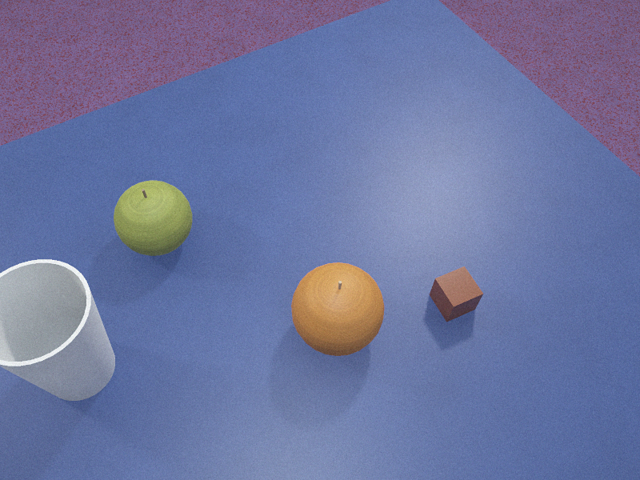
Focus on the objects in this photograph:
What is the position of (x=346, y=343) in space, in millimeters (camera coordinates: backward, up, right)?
(-478, -84, 21)

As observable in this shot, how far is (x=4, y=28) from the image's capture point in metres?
2.014

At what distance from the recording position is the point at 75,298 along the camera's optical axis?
475mm

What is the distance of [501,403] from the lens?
0.503 metres

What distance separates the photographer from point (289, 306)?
55.0 centimetres

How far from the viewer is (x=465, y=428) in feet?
1.612

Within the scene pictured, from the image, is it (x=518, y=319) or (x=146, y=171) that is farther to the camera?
(x=146, y=171)

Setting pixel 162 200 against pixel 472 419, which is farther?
pixel 162 200

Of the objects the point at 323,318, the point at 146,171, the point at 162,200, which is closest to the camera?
the point at 323,318

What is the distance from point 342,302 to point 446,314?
0.118m

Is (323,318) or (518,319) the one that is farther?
(518,319)

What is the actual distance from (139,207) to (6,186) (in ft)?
0.633

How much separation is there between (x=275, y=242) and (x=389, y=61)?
0.985 ft

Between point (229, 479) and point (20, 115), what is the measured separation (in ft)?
5.468

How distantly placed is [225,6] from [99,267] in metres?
1.759

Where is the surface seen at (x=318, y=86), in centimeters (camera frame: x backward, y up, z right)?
(-71.1, 18.5, -0.1)

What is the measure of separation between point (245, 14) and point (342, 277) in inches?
71.30

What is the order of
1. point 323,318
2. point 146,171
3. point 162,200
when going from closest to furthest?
point 323,318 < point 162,200 < point 146,171

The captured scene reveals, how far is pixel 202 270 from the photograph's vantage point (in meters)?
0.569

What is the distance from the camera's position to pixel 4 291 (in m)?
0.443

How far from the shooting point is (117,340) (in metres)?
0.529

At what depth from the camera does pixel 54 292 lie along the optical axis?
0.471 meters

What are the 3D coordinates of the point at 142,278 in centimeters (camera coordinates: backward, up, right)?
(-56.4, -3.6, -16.9)
